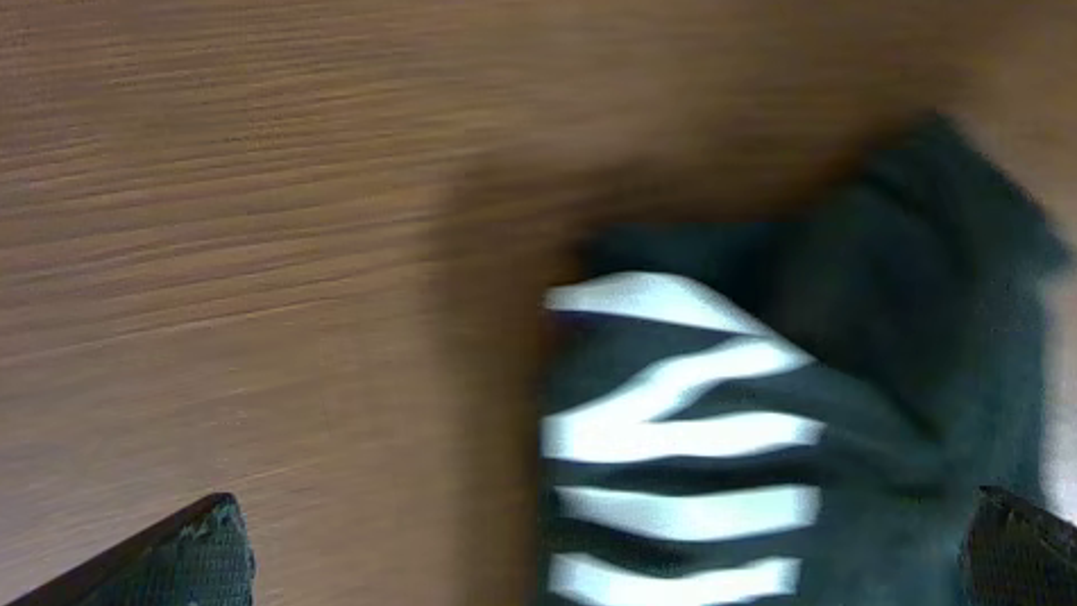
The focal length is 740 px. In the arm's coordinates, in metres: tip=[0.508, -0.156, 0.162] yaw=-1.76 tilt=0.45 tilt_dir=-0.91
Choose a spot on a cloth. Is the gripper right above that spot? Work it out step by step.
Cloth: at (794, 382)
Going straight down, the gripper lands at: (461, 306)
Gap right in the image ≈ 0.099 m
Gap up in the image ≈ -0.020 m
Image right, in the arm's axes = (cos(yaw), sin(yaw)) = (cos(-1.76), sin(-1.76)) = (-0.188, -0.982)
Image up, in the arm's axes = (-sin(yaw), cos(yaw)) = (0.982, -0.188)
Move = gap right × image right + gap up × image up = 0.099 × (-0.188, -0.982) + (-0.020) × (0.982, -0.188) = (-0.038, -0.093) m
New position = tip + move = (0.508, -0.156) + (-0.038, -0.093) = (0.470, -0.249) m
Distance to move = √((-0.038)² + (-0.093)²) = 0.100 m
Lined up (within 0.02 m)? 0.100 ≥ 0.02, so no
